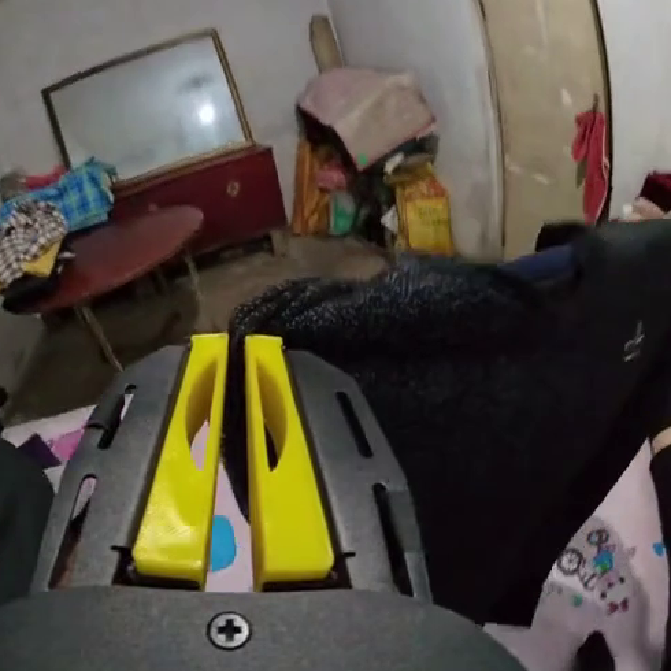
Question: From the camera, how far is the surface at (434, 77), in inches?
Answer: 105.2 in, roughly.

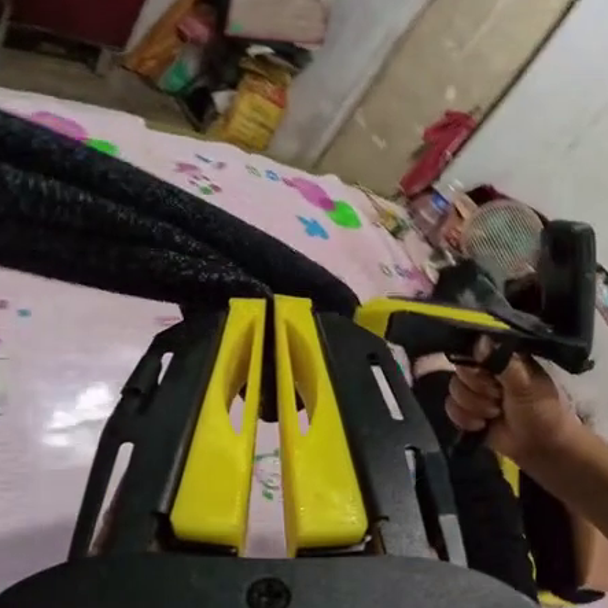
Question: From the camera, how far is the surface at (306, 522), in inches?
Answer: 2.5 in, roughly.

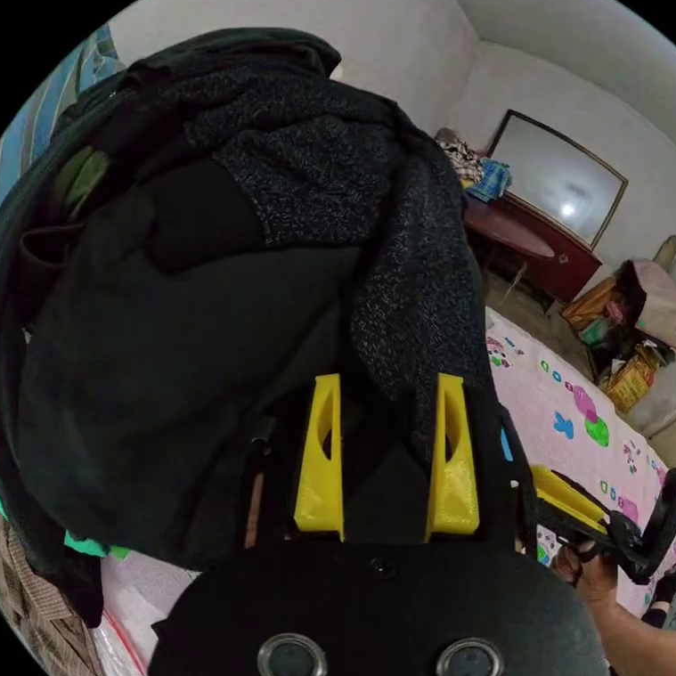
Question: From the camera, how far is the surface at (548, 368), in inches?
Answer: 27.4 in, roughly.

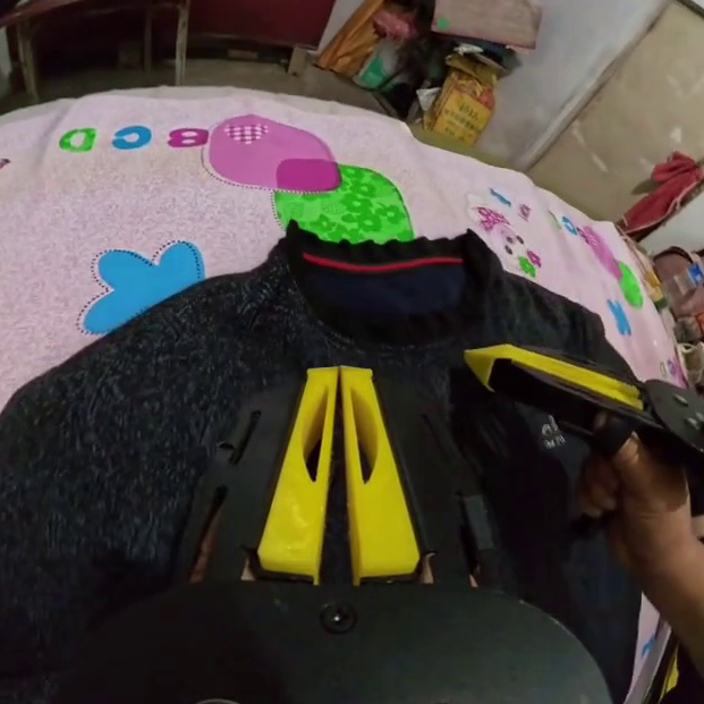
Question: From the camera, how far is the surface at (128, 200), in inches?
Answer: 9.4 in, roughly.

